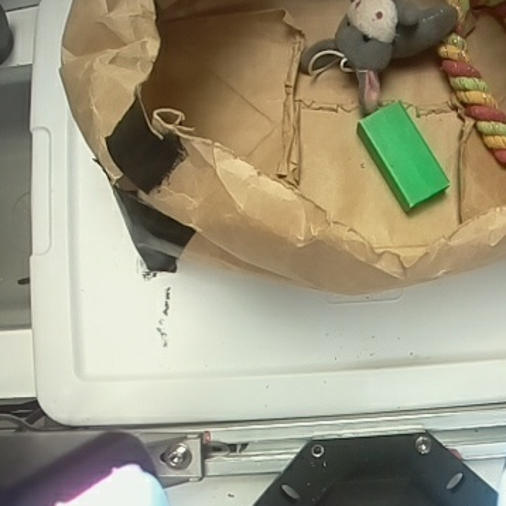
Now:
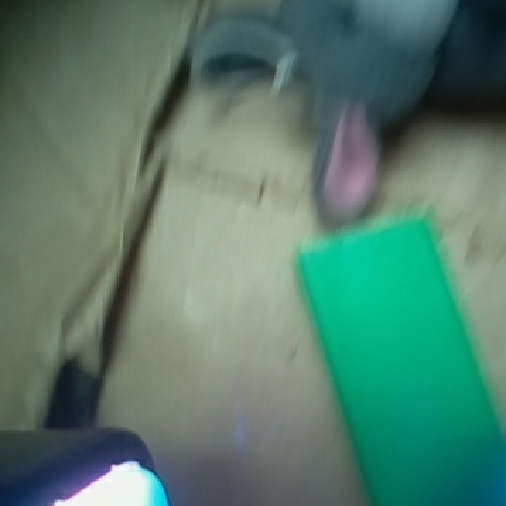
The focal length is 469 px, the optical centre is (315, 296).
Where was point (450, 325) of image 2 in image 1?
[415, 133]
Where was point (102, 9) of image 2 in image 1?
[256, 49]
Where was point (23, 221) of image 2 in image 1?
[248, 136]
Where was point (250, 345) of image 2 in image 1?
[347, 162]
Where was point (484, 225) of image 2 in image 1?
[419, 103]
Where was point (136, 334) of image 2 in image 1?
[304, 167]
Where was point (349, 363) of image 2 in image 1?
[386, 152]
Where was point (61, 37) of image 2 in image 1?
[242, 63]
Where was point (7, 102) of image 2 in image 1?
[226, 92]
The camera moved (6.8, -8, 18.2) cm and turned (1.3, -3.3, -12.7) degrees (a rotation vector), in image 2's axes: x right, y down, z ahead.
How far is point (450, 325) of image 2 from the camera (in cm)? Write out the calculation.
In image 1: (415, 133)
Lens distortion: small
With the camera's turn undone = (415, 133) rotated by (-1.3, 3.3, 12.7) degrees = (475, 171)
Parallax in y = 171 - 325 = -154 px
Pixels from centre = 171 - 296 = -125 px
Depth = (focal length · move down - pixels from centre · move ahead) / parallax = (469 · (-8) - (-125) · 18.2) / (-154) = (-3752 - (-2275)) / (-154) = -1477 / (-154) = 9.6 cm
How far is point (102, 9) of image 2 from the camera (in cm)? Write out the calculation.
In image 1: (256, 49)
Lens distortion: too large to triangulate
Estimated depth ≈ 11.3 cm
